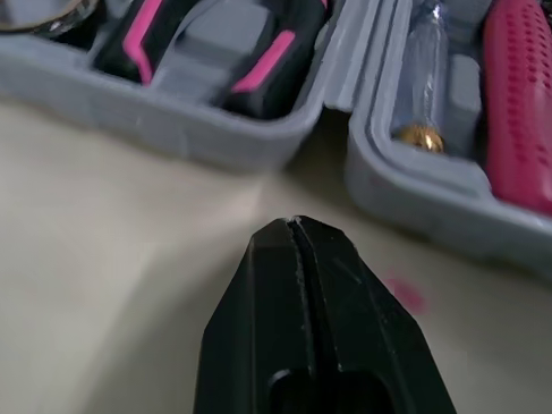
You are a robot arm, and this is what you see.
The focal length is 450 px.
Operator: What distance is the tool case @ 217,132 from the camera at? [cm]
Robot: Its depth is about 9.7 centimeters.
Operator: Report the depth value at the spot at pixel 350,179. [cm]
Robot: Roughly 10.9 centimeters from the viewpoint.
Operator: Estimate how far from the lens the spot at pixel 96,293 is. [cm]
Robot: Looks like 9.5 centimeters.
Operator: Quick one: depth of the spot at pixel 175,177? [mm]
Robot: 112 millimeters from the camera.
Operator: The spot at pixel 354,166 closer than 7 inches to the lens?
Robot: yep
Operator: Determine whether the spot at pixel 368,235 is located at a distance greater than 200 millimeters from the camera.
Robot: nope
